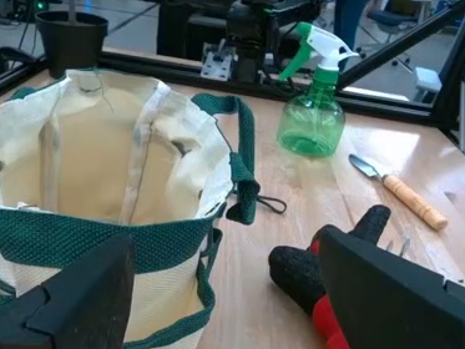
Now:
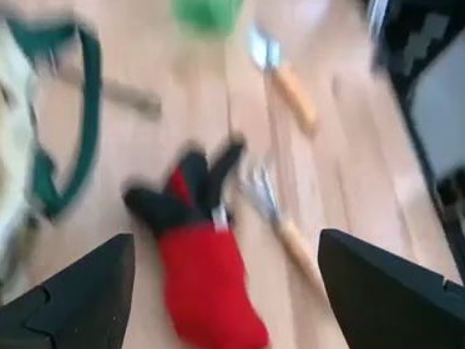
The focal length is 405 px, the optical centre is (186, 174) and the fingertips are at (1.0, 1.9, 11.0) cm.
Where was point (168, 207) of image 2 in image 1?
[314, 267]
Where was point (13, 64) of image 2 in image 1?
[192, 119]
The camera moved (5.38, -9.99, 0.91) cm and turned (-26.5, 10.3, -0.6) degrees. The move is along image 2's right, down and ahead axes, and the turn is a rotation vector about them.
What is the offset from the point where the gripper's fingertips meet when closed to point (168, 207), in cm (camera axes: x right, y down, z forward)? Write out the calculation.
Same point in image 1: (314, 267)
Lens distortion: small
Without the rotation = (314, 267) rotated by (26.5, -10.3, 0.6) degrees = (237, 77)
Parallax in y = 77 - 207 = -130 px
Pixels from centre = 77 - 174 = -97 px
Depth = (focal length · move down - pixels from centre · move ahead) / parallax = (405 · (-9.99) - (-97) · 0.91) / (-130) = (-4045.95 - (-88.27)) / (-130) = -3957.68 / (-130) = 30.4 cm
Right of the camera = (x - centre x) · depth / focal length = (168 - 186) · 30.4 / 405 = -1.4 cm
Down from the camera = (y - centre y) · depth / focal length = (207 - 174) · 30.4 / 405 = 2.5 cm
From the fingertips = (right, down, depth) - fingertips = (-1.4, 2.5, 30.4) - (1.0, 1.9, 11.0) = (-2.4, 0.6, 19.4) cm
Would the fingertips close on that exact spot? no
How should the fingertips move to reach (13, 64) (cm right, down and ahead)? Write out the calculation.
Same point in image 1: (192, 119)
Lens distortion: small
Without the rotation = (192, 119) rotated by (26.5, -10.3, 0.6) degrees = (113, -105)
Parallax in y = -105 - 64 = -169 px
Pixels from centre = -105 - 174 = -279 px
Depth = (focal length · move down - pixels from centre · move ahead) / parallax = (405 · (-9.99) - (-279) · 0.91) / (-169) = (-4045.95 - (-253.89)) / (-169) = -3792.06 / (-169) = 22.4 cm
Right of the camera = (x - centre x) · depth / focal length = (13 - 186) · 22.4 / 405 = -9.6 cm
Down from the camera = (y - centre y) · depth / focal length = (64 - 174) · 22.4 / 405 = -6.1 cm
From the fingertips = (right, down, depth) - fingertips = (-9.6, -6.1, 22.4) - (1.0, 1.9, 11.0) = (-10.6, -8.0, 11.4) cm
Would the fingertips close on that exact spot? no
